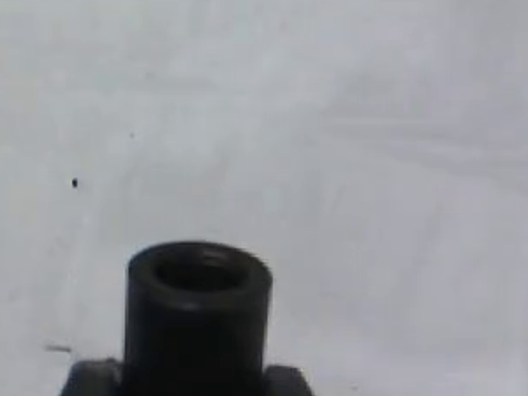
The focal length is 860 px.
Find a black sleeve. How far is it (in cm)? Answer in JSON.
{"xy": [199, 303], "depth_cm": 10.2}
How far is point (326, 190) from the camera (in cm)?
23.8
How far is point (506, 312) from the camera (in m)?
0.239
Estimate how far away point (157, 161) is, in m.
0.237
